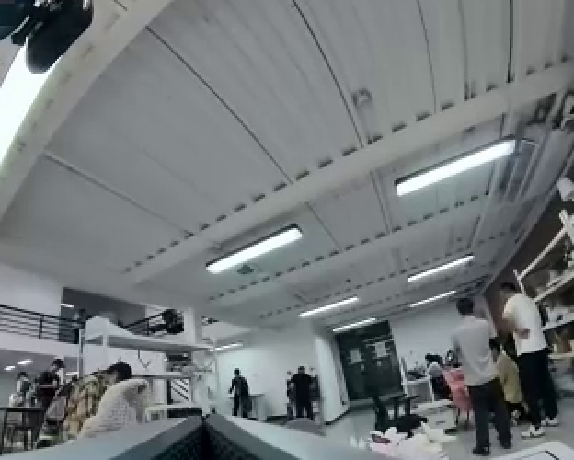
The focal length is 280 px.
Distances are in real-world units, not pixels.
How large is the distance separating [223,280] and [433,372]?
4.727 meters

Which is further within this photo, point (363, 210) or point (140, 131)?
point (363, 210)

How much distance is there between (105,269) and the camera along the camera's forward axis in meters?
3.379

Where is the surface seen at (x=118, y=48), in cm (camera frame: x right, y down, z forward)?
(-81.7, -102.0, 121.2)

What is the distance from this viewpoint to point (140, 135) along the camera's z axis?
76.27 inches

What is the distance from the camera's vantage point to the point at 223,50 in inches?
64.37

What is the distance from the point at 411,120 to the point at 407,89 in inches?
14.24

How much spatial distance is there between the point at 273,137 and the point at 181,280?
9.509 ft

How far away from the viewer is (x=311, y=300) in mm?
5557

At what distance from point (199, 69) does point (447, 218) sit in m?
3.925

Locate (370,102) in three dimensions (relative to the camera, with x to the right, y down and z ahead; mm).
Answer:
(695, -1025, 2261)

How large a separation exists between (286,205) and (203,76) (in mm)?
1461

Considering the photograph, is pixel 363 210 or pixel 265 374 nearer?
pixel 363 210

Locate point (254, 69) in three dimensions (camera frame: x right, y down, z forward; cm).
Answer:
(-16.9, -109.0, 180.7)

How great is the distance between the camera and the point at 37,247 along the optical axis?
2.514 meters

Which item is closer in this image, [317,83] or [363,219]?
[317,83]

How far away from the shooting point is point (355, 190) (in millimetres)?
3258

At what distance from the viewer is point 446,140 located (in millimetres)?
2840

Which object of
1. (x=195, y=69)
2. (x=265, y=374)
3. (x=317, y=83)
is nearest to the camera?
(x=195, y=69)

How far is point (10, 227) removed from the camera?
6.870 feet

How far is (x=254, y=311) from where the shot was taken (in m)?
5.133

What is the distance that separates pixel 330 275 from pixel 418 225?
5.954 ft

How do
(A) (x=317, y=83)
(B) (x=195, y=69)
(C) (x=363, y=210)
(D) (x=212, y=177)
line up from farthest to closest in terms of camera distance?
(C) (x=363, y=210) > (D) (x=212, y=177) > (A) (x=317, y=83) > (B) (x=195, y=69)
